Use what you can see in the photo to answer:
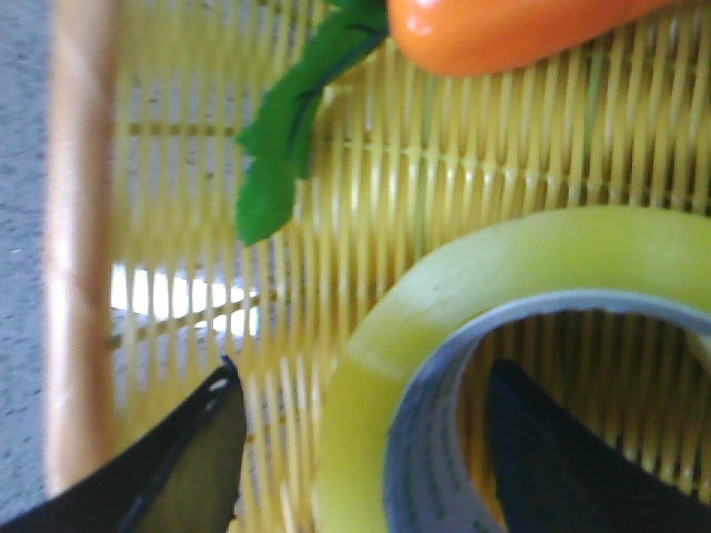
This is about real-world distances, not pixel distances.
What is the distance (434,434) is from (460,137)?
3.30 inches

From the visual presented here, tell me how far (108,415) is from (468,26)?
0.120 m

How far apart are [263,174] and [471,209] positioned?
0.201 ft

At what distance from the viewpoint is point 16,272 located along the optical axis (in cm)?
19.2

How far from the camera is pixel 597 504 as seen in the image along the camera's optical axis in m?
0.065

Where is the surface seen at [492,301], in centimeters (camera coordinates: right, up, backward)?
(2.6, -0.9, -10.7)

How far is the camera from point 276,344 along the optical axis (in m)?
0.156

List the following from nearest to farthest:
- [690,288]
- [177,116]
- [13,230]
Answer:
[690,288]
[177,116]
[13,230]

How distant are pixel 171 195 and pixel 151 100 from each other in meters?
0.022

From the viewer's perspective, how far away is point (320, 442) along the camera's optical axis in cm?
11.8

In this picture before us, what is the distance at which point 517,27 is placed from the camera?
5.06 inches

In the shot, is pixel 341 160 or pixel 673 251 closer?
pixel 673 251

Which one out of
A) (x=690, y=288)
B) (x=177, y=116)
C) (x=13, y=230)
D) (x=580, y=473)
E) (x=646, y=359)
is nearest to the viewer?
(x=580, y=473)

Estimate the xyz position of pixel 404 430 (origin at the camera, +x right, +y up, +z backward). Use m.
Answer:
(0.010, -0.039, -0.121)

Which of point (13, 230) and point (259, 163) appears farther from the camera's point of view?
point (13, 230)

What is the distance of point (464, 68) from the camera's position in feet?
0.453

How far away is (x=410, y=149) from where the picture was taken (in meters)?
0.161

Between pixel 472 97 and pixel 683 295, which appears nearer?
pixel 683 295

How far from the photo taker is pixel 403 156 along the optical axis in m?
0.162

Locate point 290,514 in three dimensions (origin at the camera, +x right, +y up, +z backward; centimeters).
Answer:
(-2.0, -7.4, -15.7)

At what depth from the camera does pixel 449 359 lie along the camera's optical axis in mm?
119

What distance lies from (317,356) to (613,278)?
0.092 metres

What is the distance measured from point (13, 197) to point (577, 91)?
0.613ft
